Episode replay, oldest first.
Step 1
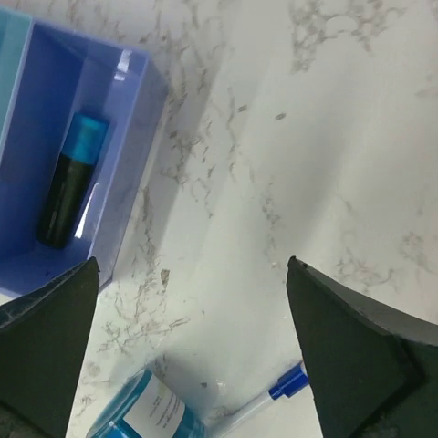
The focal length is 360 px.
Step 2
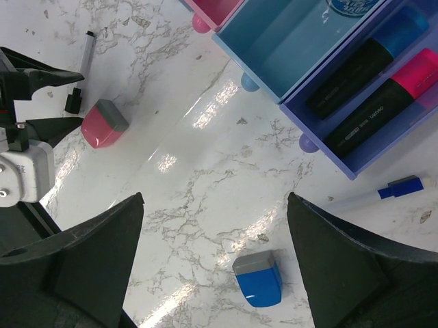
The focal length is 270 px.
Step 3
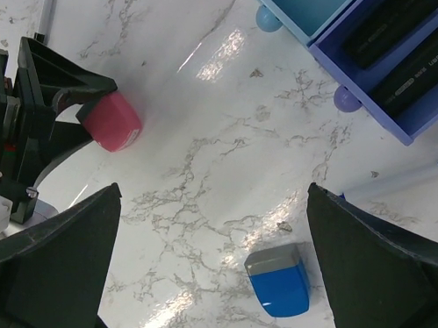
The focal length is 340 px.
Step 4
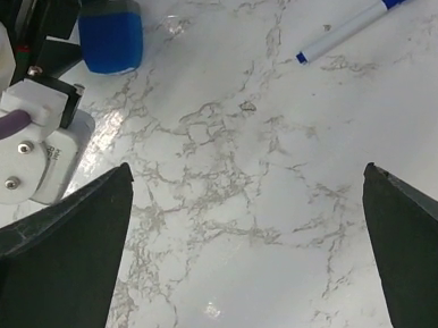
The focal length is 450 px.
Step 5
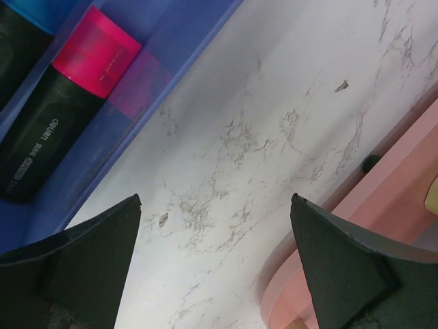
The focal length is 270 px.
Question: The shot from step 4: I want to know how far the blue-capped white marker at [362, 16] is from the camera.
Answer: Roughly 12.3 inches

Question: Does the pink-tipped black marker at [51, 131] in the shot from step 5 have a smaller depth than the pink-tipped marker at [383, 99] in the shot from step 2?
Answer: Yes

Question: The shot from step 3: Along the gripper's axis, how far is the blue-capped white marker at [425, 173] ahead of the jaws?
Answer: Roughly 2.4 inches

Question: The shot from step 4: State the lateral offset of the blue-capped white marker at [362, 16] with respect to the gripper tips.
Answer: 3.2 inches right

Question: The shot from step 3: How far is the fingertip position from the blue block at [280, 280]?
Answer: Roughly 6.2 inches

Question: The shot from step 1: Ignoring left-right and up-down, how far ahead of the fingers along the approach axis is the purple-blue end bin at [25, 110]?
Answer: Roughly 4.6 inches

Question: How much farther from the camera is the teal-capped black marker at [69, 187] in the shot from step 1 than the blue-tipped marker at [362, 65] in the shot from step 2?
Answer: 1.9 inches

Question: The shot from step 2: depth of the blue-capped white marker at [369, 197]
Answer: Roughly 9.9 inches

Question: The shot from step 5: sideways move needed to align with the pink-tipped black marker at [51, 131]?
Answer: 3.1 inches left

